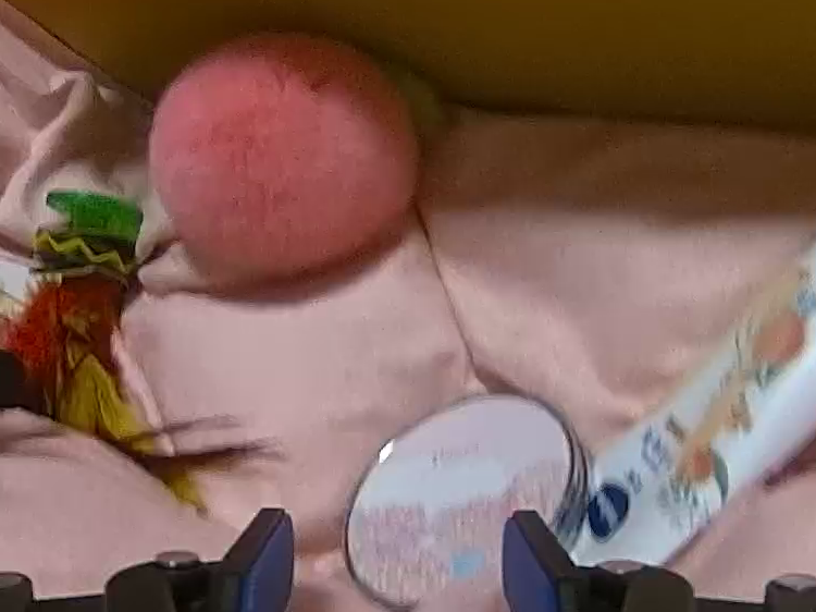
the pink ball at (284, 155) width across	8.0cm.
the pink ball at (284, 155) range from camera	22.9cm.
